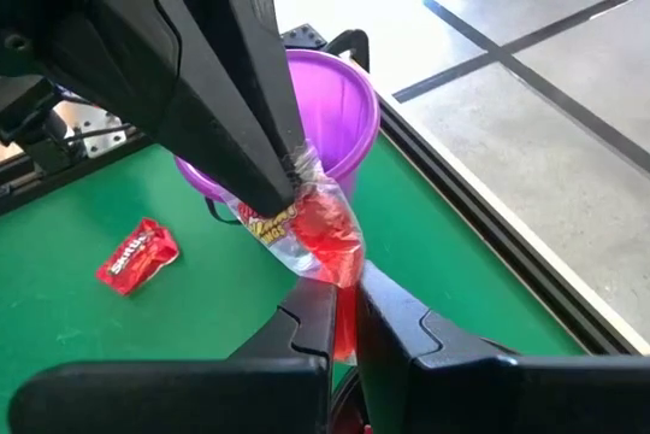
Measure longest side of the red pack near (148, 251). 0.077 m
